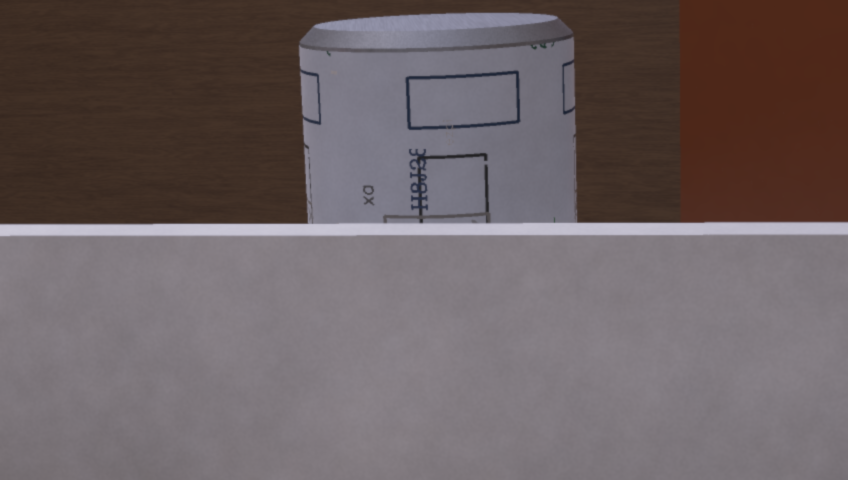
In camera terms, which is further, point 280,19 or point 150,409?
point 280,19

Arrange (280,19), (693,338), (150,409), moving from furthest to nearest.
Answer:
(280,19) > (150,409) > (693,338)

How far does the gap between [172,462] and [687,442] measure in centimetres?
10.9

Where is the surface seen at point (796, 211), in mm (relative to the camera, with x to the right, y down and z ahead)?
(341, -26, 1485)

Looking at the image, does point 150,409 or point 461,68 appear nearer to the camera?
point 150,409

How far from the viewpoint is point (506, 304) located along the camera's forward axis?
328mm

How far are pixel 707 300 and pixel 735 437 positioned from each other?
0.094 feet

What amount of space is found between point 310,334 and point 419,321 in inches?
0.92

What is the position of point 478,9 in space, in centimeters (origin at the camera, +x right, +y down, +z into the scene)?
(10.9, -46.2, 325.3)

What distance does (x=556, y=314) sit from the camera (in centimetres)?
32.7

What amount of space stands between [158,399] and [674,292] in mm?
111

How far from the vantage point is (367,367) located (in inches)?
13.22

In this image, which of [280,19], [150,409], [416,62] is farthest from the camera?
[280,19]

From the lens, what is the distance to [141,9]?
3.439 m

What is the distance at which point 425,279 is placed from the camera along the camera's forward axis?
0.330m

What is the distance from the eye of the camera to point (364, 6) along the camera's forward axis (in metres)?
3.312

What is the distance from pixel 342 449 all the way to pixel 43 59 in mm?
3311

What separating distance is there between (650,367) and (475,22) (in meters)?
0.136

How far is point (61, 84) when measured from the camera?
3522mm

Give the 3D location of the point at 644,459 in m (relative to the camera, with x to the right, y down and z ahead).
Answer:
(0.045, 0.045, 0.330)

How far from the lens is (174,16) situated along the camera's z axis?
3.423 metres

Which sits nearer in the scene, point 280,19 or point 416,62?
point 416,62

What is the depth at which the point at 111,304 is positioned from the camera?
34.3cm
